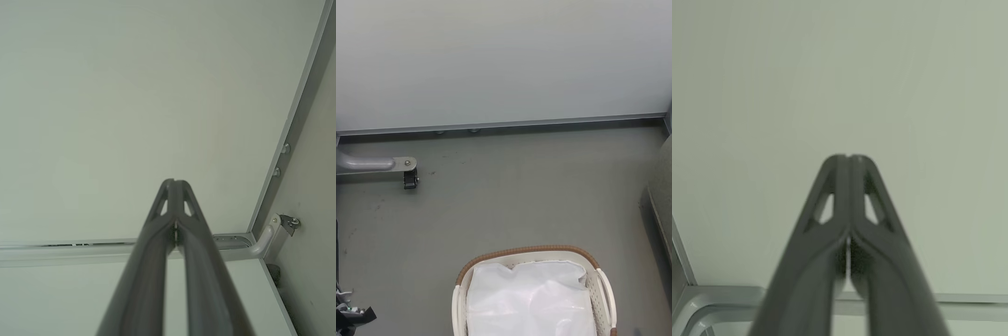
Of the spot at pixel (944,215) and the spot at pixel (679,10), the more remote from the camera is the spot at pixel (944,215).
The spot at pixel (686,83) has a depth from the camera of 67.7 centimetres.
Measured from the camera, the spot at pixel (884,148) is 71.0 centimetres away.
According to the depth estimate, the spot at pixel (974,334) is 97.4 centimetres from the camera.
